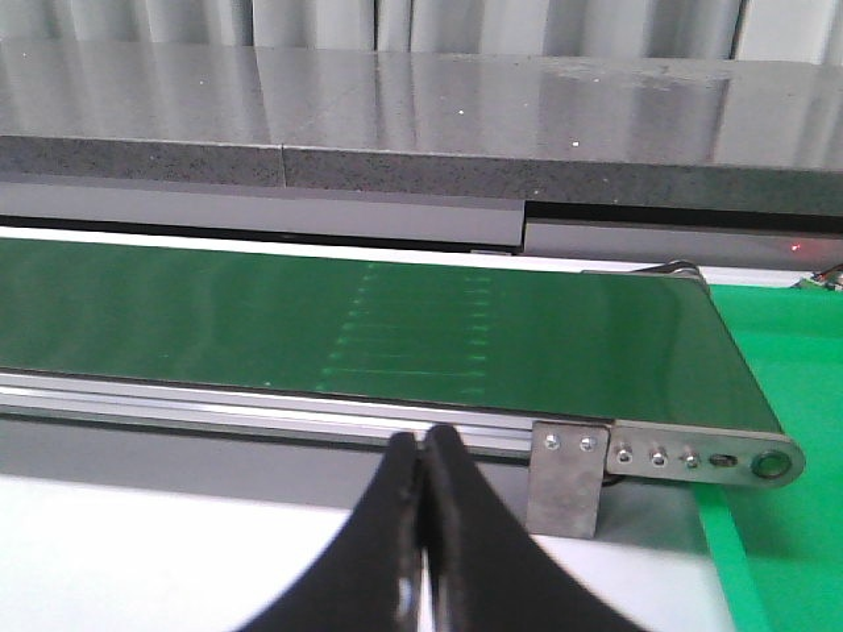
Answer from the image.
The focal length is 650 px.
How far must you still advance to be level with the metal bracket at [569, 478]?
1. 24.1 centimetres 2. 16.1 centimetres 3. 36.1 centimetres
2
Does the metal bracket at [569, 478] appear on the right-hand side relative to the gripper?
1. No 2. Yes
2
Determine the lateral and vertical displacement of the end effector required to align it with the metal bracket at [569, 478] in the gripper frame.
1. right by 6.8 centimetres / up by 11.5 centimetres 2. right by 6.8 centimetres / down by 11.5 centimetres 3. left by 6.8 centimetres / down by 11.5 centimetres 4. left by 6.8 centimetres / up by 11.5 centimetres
2
